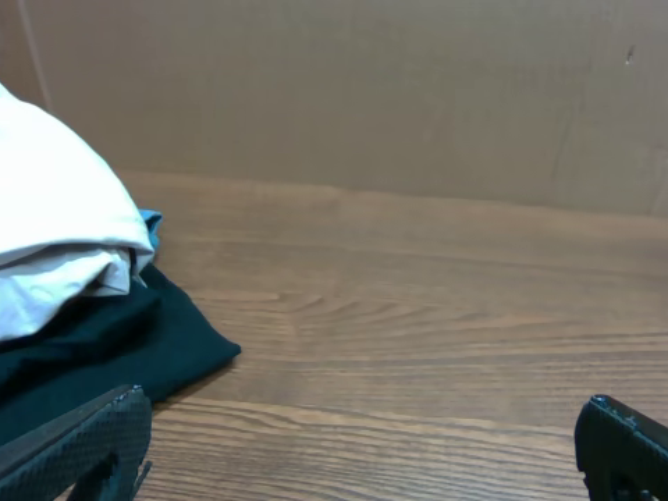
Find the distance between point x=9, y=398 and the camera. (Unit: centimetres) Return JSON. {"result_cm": 25.4}
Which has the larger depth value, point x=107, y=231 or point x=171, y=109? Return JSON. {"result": "point x=171, y=109"}
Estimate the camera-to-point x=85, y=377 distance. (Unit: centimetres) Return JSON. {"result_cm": 27.1}
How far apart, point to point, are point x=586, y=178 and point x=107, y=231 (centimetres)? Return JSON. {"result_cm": 56.5}
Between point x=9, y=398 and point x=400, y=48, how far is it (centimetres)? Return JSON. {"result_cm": 49.2}
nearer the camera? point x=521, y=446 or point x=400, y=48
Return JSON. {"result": "point x=521, y=446"}
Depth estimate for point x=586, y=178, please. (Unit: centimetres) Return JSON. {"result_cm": 57.8}
